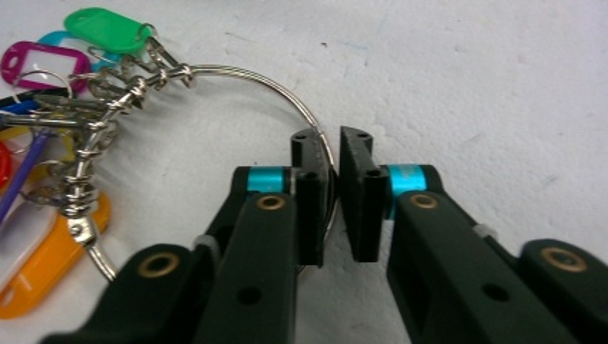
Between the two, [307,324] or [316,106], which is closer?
[307,324]

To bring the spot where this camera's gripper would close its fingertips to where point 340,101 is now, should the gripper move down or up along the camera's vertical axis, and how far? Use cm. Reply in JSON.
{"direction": "up", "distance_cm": 3.4}

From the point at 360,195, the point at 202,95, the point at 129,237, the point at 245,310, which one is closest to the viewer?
the point at 245,310

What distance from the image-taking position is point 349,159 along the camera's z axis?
85mm

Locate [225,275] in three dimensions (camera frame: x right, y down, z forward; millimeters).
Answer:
(-12, 16, 47)

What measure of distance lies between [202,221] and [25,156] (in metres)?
0.062

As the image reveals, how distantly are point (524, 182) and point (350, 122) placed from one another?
0.203ft

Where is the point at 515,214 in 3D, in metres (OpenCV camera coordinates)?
(0.068, 0.014, 0.100)

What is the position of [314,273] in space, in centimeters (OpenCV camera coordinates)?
(0.3, 3.2, 9.8)

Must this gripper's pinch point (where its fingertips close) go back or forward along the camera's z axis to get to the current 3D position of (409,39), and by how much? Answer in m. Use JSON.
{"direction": "forward", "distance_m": 0.020}

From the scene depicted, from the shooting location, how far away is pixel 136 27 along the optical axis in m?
0.142

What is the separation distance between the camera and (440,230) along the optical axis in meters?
0.057

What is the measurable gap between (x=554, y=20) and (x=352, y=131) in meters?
0.109

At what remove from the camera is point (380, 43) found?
0.435 ft

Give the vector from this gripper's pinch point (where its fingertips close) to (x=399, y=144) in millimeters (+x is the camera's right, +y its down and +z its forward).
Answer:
(26, -17, 1)

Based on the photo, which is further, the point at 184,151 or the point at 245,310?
the point at 184,151

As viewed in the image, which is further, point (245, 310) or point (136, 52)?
point (136, 52)

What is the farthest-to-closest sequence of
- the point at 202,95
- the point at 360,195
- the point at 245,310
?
the point at 202,95 → the point at 360,195 → the point at 245,310

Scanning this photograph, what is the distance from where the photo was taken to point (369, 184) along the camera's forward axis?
7.2 centimetres

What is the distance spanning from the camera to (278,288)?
45 millimetres

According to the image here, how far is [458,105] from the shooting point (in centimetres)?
11.7

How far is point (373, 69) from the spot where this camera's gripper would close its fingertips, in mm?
54

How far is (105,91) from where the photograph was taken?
118 mm

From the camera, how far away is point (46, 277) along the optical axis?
0.100 metres

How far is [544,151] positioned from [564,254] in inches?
2.75

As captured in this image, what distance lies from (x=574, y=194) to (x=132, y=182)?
0.502 feet

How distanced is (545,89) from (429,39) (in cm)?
4.8
